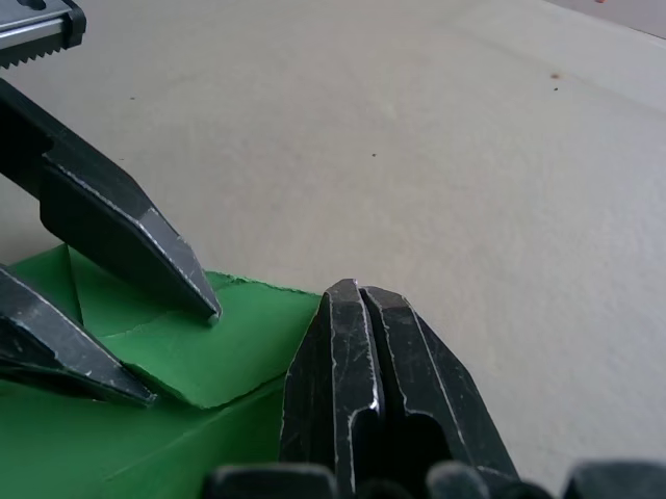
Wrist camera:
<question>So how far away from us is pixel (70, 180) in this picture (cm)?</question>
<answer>9 centimeters</answer>
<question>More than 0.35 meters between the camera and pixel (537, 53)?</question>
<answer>no</answer>
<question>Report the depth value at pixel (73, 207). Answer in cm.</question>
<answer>10 centimeters</answer>
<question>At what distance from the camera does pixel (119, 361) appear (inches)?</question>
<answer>3 inches</answer>
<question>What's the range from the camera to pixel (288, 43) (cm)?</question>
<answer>18 centimeters</answer>
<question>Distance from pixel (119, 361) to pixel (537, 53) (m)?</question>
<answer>0.19 meters</answer>
